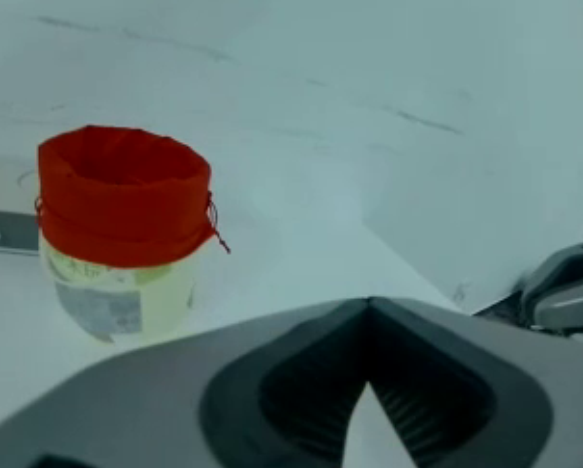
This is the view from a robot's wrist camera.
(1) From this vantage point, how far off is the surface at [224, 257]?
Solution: 51.1 centimeters
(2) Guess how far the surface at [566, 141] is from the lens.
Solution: 108.2 centimeters
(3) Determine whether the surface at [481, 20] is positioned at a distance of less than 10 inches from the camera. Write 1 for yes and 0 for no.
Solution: 0
